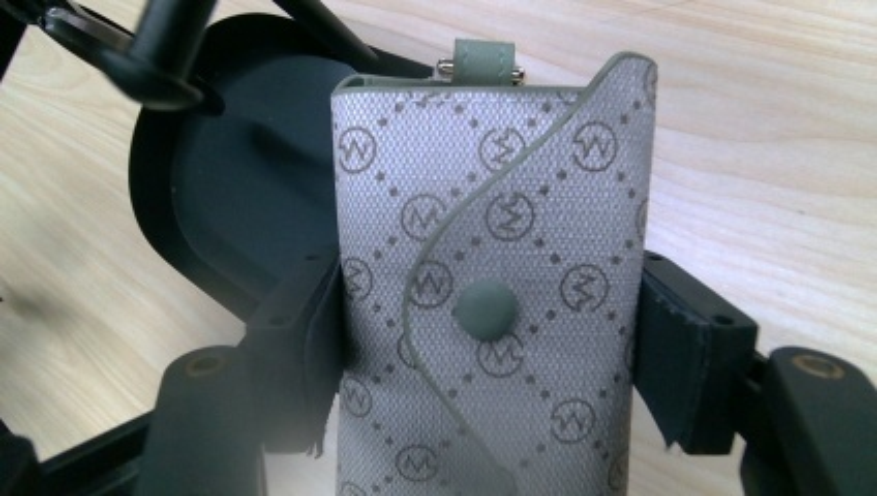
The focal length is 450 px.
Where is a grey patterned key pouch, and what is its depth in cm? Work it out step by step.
Position in the image: (491, 170)
Edge pixels: (342, 268), (640, 268)
Apparent size = 640 - 342 = 298 px
Actual size: about 5.3 cm
Distance = focal length * actual size / apparent size = 450 * 5.3 / 298 = 8.0 cm
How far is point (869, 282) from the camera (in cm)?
16.7
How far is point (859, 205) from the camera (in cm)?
17.1
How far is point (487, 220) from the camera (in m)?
0.07
